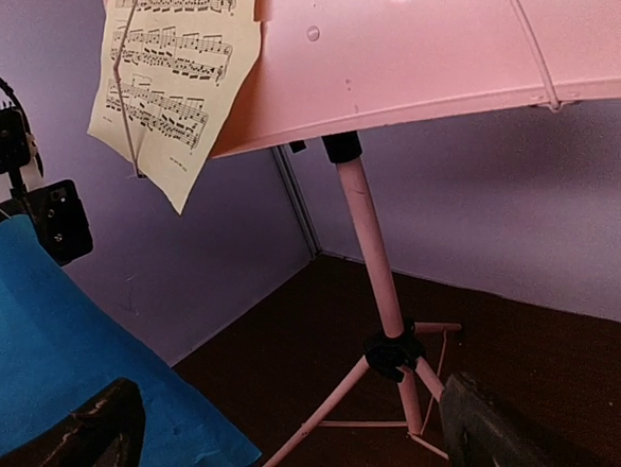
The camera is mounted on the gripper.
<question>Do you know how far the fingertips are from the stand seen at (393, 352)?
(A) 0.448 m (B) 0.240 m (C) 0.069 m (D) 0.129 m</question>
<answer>(B)</answer>
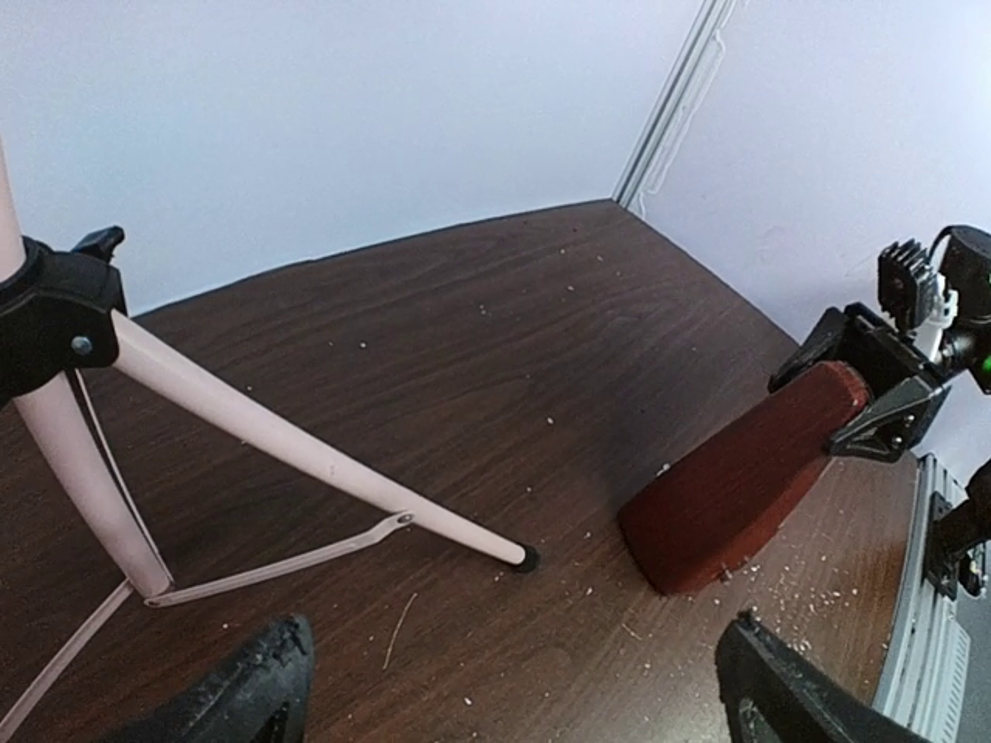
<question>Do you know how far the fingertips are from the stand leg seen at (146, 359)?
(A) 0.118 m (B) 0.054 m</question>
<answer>(A)</answer>
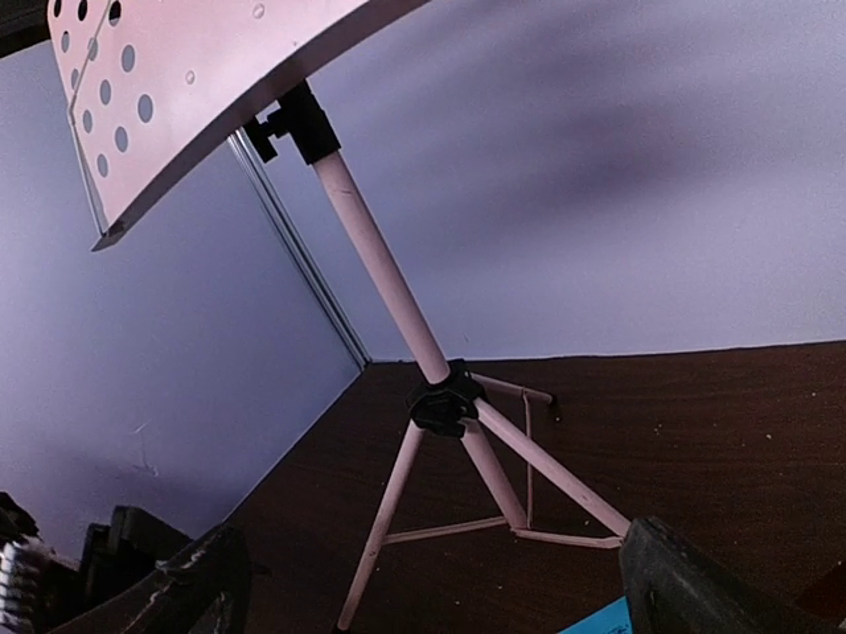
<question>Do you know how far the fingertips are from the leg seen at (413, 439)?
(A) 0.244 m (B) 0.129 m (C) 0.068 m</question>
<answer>(A)</answer>
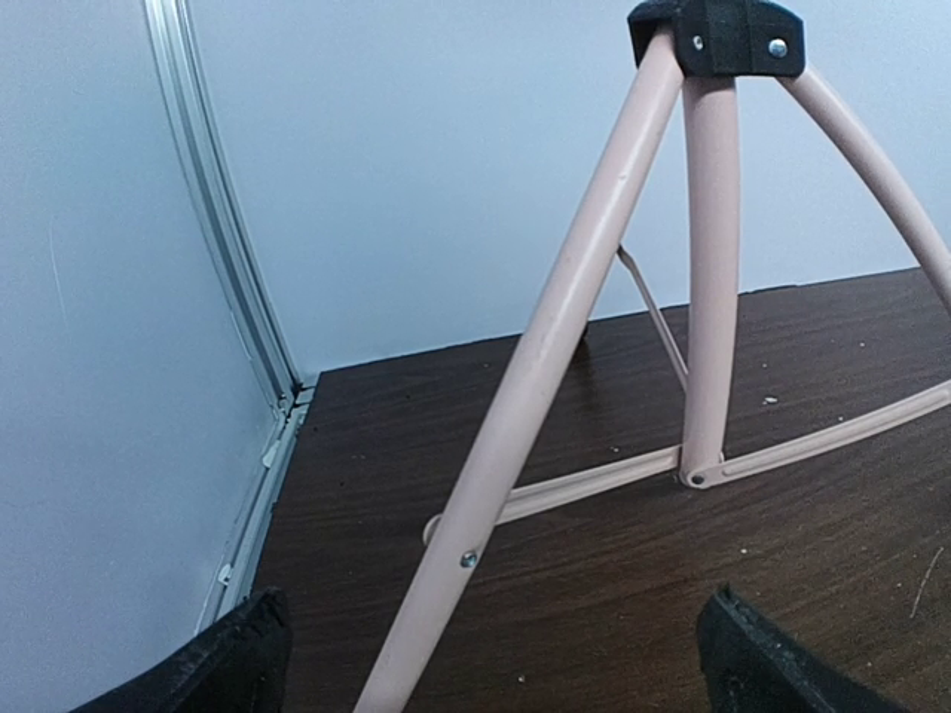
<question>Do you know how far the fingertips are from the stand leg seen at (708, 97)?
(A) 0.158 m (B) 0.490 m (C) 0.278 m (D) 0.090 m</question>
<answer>(A)</answer>
